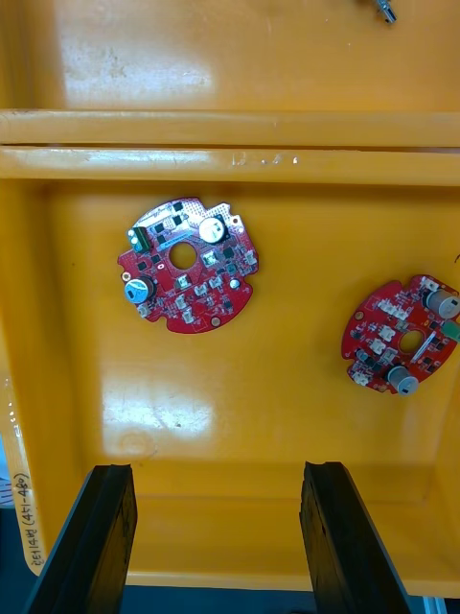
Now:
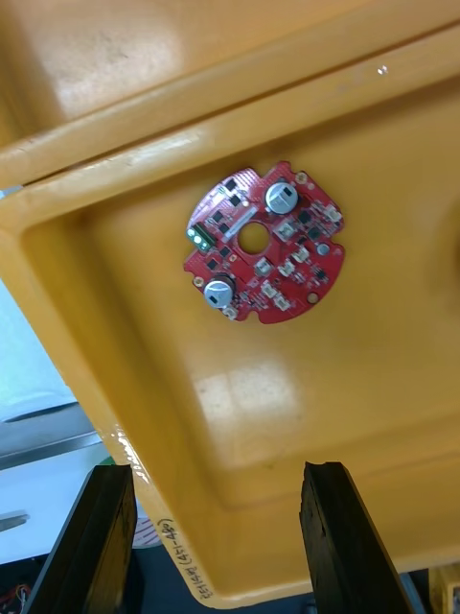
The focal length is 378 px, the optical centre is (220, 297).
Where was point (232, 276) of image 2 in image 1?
[155, 281]
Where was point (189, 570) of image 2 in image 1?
[29, 531]
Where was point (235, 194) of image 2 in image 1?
[179, 215]
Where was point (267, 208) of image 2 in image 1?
[199, 235]
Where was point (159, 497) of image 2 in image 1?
[24, 451]
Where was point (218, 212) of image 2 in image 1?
[161, 225]
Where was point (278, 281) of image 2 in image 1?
[191, 298]
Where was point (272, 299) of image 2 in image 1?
[181, 311]
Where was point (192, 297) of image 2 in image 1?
[116, 288]
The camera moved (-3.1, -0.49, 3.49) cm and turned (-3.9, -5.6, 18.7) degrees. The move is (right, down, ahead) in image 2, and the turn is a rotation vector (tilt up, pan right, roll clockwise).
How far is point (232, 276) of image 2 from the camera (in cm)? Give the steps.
Match in image 1: (155, 281)
Lens distortion: small
Without the rotation = (155, 281) rotated by (3.9, 5.6, -18.7) degrees = (186, 272)
Disparity in x = 186 - 232 = -46 px
Pixels from centre = 186 - 220 = -34 px
Depth = (focal length * move right - pixels from centre * move ahead) / disparity = (378 * (-3.1) - (-34) * 3.49) / (-46) = (-1171.8 - (-118.66)) / (-46) = -1053.14 / (-46) = 22.9 cm
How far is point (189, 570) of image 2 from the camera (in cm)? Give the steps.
Match in image 1: (29, 531)
Lens distortion: small
Without the rotation = (29, 531) rotated by (3.9, 5.6, -18.7) degrees = (153, 529)
Disparity in y = 529 - 570 = -41 px
Pixels from centre = 529 - 297 = 232 px
Depth = (focal length * move down - pixels from centre * move ahead) / disparity = (378 * (-0.49) - 232 * 3.49) / (-41) = (-185.22 - 809.68) / (-41) = -994.9 / (-41) = 24.3 cm
